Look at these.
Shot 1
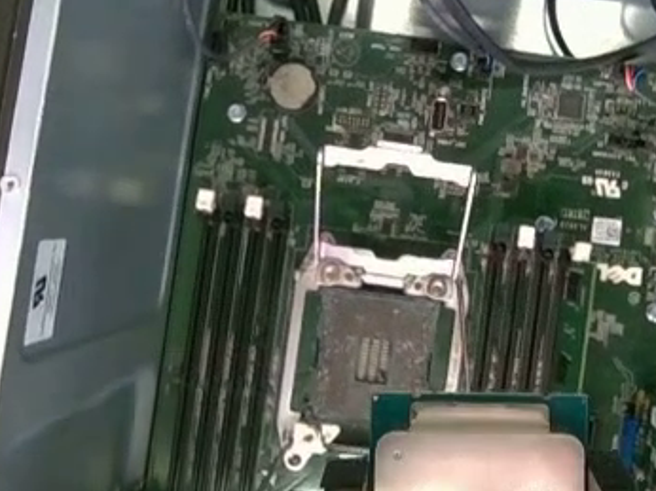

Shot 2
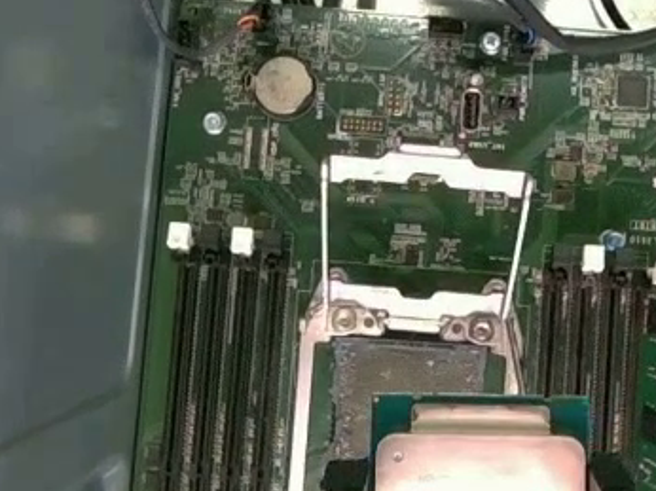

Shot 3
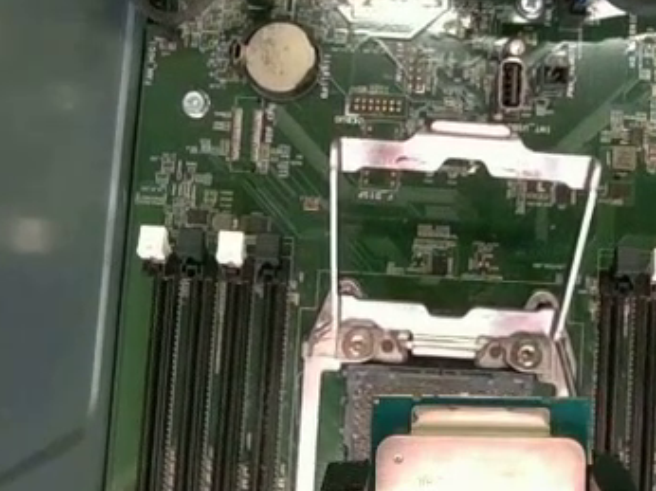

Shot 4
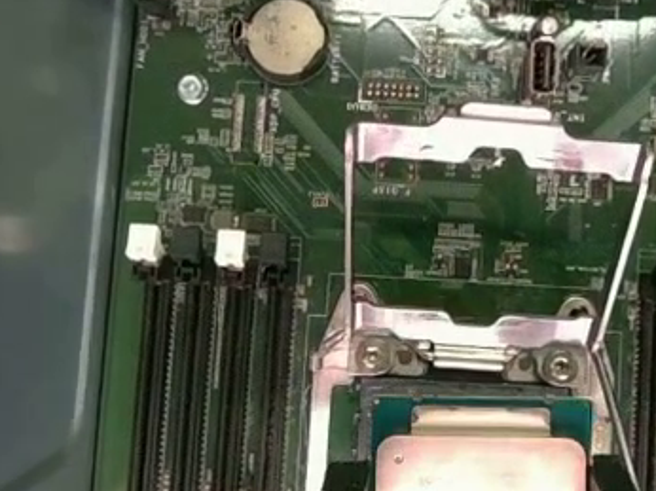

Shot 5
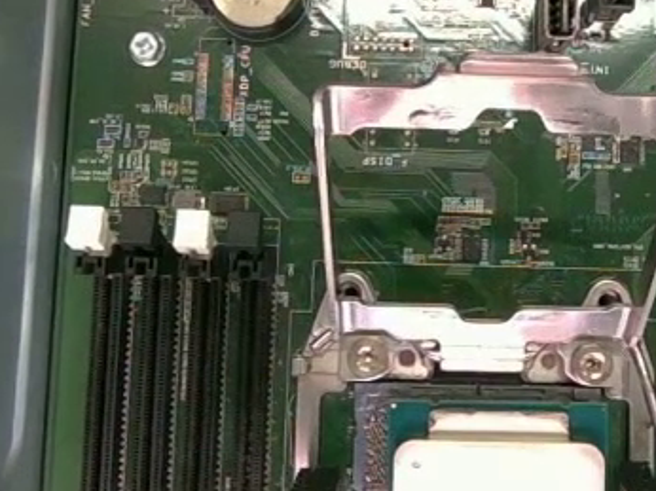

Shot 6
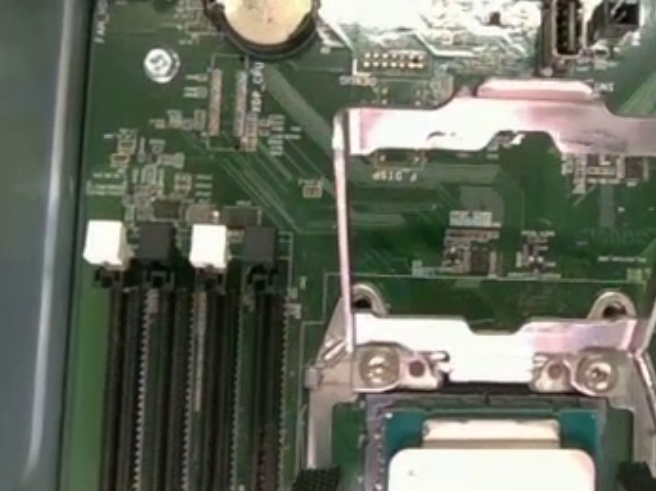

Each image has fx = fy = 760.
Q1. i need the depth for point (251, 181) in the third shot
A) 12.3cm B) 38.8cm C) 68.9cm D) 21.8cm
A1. D)

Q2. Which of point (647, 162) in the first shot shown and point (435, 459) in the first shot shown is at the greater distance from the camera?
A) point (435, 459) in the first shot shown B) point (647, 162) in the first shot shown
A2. B)

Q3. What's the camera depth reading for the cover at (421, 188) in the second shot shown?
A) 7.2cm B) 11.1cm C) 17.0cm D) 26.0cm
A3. D)

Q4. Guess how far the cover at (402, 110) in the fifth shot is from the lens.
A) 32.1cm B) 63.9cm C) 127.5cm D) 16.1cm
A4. D)

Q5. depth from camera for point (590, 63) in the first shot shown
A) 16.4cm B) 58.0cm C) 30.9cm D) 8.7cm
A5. C)

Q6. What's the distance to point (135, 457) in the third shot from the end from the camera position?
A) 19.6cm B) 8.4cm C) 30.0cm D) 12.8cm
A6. A)

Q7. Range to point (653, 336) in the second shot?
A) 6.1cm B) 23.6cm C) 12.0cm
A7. B)

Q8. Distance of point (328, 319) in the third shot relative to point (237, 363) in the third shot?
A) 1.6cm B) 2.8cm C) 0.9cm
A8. B)

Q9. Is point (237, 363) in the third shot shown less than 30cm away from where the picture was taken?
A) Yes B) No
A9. A)

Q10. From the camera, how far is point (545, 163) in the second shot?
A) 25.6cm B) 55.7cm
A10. A)

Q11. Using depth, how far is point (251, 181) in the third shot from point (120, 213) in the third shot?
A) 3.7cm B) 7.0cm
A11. A)

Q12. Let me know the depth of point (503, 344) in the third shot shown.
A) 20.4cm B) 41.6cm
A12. A)

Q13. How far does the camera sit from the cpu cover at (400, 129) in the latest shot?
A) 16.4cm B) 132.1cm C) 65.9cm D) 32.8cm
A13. A)

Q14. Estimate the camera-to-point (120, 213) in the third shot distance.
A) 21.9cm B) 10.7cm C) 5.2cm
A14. A)

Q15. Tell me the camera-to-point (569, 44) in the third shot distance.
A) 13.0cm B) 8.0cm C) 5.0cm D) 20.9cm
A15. D)

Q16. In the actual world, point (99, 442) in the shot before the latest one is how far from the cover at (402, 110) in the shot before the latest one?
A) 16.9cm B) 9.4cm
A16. B)

